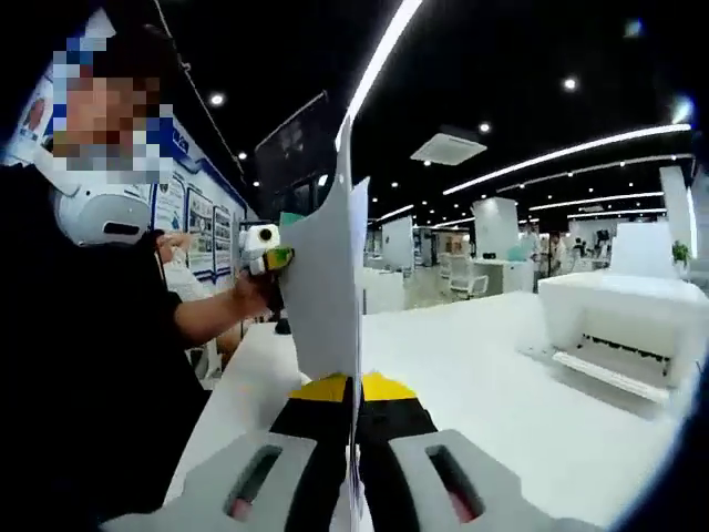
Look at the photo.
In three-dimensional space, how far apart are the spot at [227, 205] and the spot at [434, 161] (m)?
3.78 meters
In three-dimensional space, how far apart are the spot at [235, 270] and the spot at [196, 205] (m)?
2.06 meters
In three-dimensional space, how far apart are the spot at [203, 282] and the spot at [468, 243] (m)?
5.55 meters
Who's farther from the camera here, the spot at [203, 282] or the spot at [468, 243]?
the spot at [468, 243]
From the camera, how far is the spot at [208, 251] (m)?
2.96 meters
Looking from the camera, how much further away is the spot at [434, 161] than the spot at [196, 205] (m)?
0.89 meters
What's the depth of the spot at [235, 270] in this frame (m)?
4.30 meters
